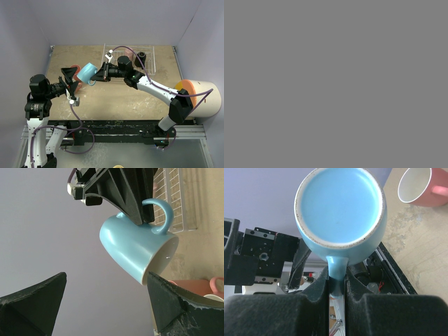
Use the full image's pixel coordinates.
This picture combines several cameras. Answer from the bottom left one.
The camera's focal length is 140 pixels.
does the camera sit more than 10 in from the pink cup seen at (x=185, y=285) Yes
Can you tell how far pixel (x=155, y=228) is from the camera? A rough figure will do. 0.17 m.
